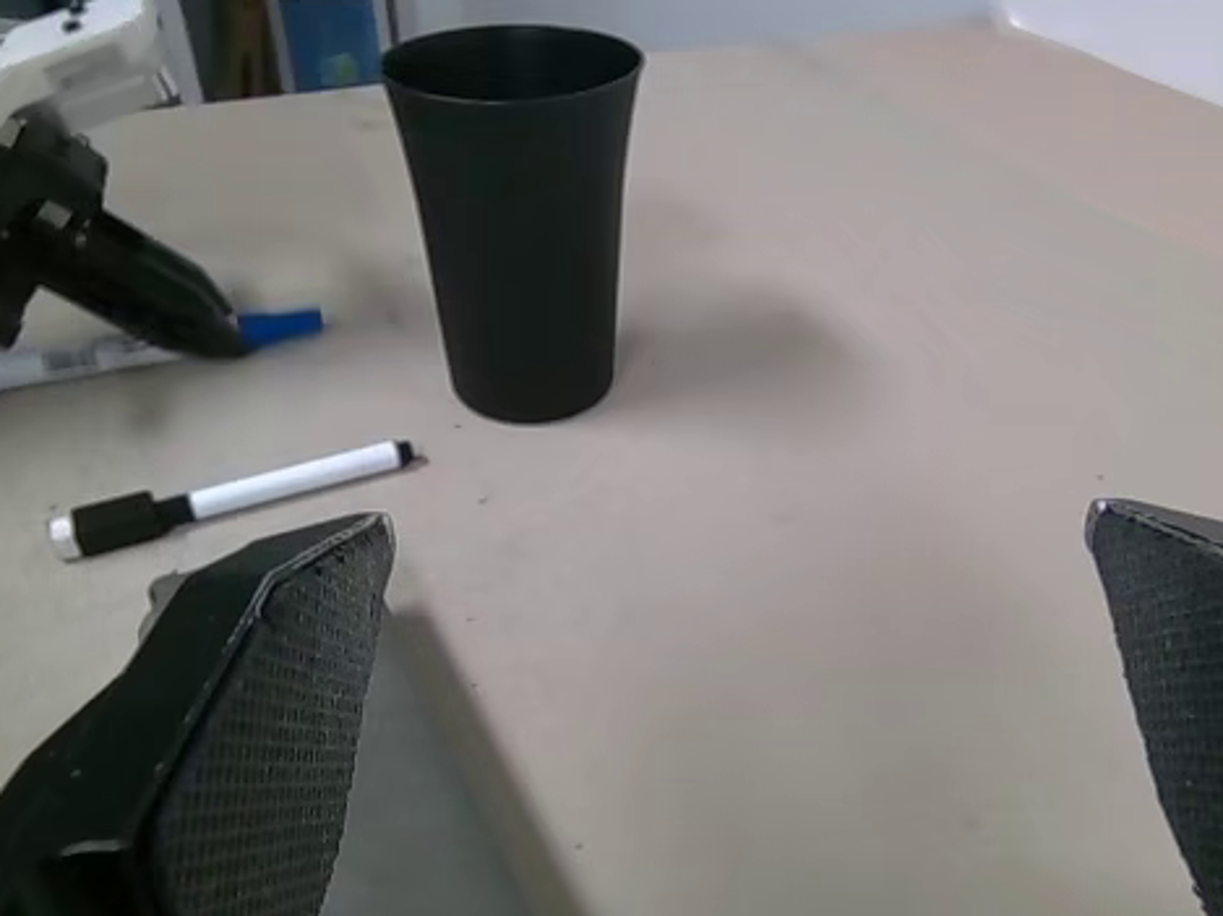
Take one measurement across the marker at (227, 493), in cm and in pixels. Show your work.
Real size ≈ 10.8 cm
Endpoints: (50, 541), (411, 445)
Size in pixels = √((411 - 50)² + (541 - 445)²) = 374 px
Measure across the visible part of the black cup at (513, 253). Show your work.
Real size ≈ 13.3 cm
Endpoints: (513, 27), (513, 421)
Size in pixels = 421 - 27 = 394 px
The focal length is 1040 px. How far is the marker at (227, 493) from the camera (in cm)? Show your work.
Distance = focal length × real size / size in pixels = 1040 × 10.8 / 374 = 30.0 cm
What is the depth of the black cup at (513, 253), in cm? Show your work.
Distance = focal length × real size / size in pixels = 1040 × 13.3 / 394 = 35.1 cm
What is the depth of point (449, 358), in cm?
36.7
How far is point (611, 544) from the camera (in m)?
0.31
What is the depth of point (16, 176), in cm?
32.2
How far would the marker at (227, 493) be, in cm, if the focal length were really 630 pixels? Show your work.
Distance = focal length × real size / size in pixels = 630 × 10.8 / 374 = 18.2 cm
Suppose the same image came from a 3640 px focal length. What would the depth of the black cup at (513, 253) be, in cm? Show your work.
Distance = focal length × real size / size in pixels = 3640 × 13.3 / 394 = 122.9 cm
